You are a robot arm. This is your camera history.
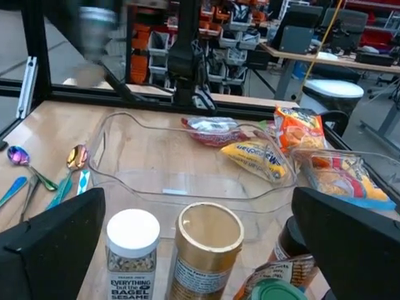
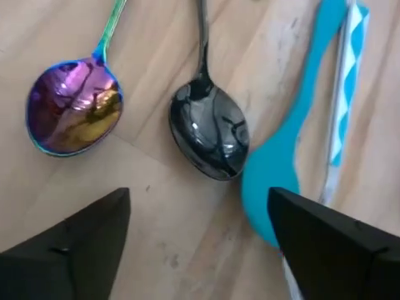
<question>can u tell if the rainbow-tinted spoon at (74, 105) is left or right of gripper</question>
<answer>left</answer>
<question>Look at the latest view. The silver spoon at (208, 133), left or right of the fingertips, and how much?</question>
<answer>right by 4mm</answer>
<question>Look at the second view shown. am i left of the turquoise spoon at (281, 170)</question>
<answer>yes</answer>
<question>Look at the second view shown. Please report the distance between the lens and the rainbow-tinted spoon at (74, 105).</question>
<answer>99mm</answer>
